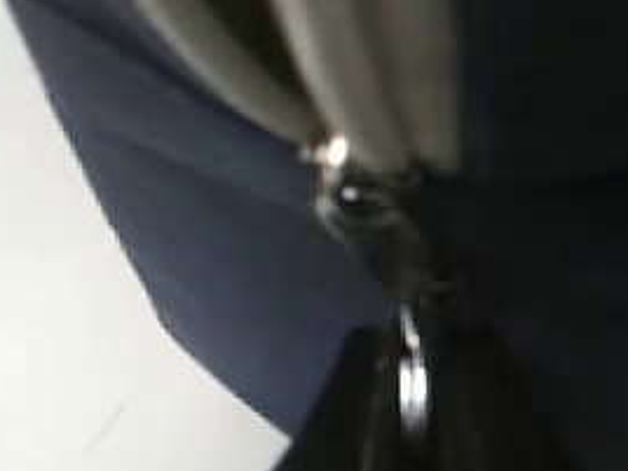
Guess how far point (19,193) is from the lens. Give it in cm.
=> Approximately 25.1 centimetres.
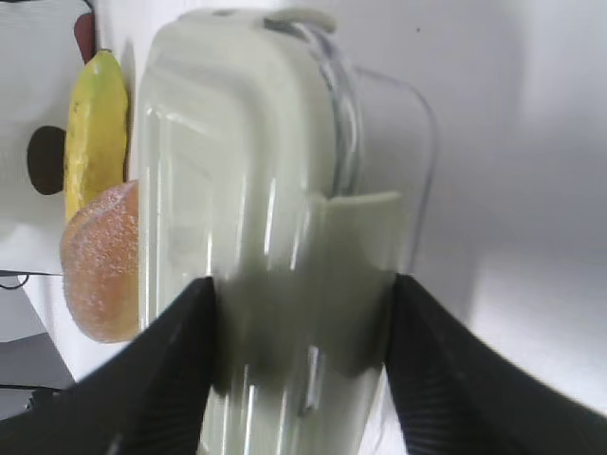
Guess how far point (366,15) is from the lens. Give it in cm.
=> Approximately 15.9 centimetres.
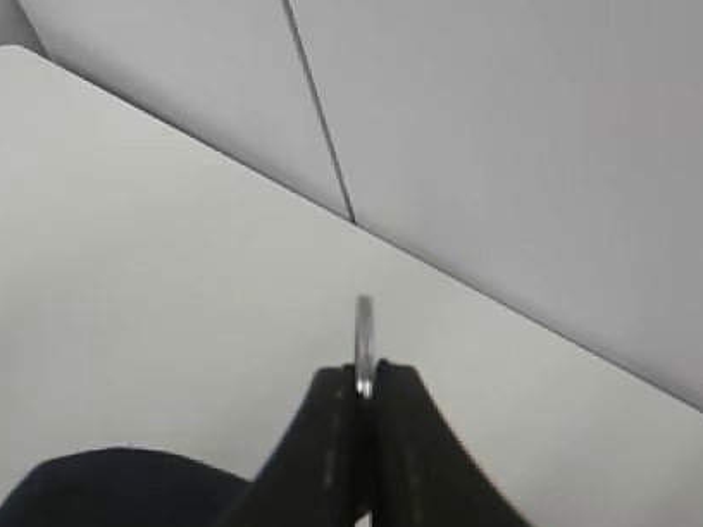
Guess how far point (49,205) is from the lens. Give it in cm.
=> Approximately 54.1 centimetres.
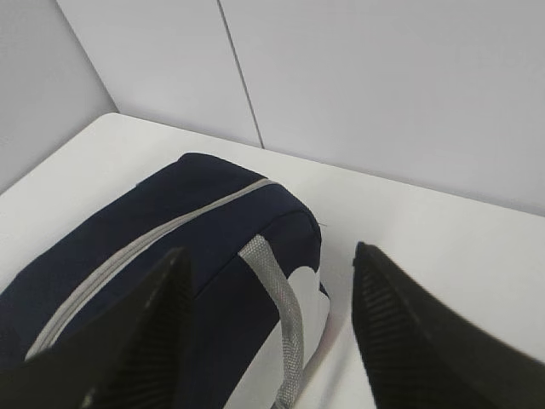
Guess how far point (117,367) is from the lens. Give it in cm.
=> Approximately 6.7 centimetres.
